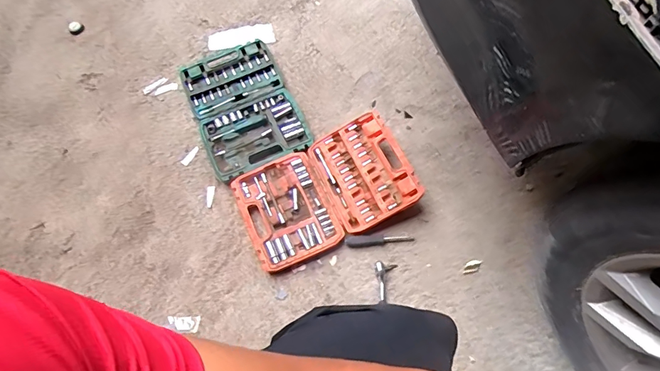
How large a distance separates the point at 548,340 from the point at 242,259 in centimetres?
65.6

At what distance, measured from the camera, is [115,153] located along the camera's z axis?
3.565 ft

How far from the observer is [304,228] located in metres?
0.952

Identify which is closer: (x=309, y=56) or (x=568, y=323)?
(x=568, y=323)

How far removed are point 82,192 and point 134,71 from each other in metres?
0.376

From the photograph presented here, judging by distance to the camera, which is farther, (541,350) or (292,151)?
(292,151)

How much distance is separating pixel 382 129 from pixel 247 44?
1.559ft

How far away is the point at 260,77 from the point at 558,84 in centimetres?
82.0

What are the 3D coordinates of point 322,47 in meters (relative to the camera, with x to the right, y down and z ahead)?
(-0.021, -0.387, 1.201)

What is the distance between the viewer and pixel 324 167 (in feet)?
3.331

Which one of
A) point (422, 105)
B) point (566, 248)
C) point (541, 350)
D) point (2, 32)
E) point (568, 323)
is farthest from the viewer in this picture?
point (2, 32)

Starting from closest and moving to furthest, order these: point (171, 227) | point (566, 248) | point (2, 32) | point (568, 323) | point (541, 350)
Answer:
point (566, 248) → point (568, 323) → point (541, 350) → point (171, 227) → point (2, 32)

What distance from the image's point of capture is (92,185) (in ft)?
3.433

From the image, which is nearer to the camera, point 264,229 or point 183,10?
point 264,229

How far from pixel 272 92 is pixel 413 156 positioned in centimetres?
39.6

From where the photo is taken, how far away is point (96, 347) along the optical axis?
0.757 ft

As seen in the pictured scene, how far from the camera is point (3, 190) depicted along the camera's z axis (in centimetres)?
106.4

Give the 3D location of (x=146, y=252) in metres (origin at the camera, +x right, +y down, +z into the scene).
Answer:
(-0.419, 0.153, 0.978)

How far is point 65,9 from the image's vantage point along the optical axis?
1.309 meters

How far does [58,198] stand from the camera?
41.31 inches

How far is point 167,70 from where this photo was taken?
118.9cm

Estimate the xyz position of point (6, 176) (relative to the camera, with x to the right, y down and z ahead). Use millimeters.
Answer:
(-805, -22, 1069)

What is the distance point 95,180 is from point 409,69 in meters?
0.848
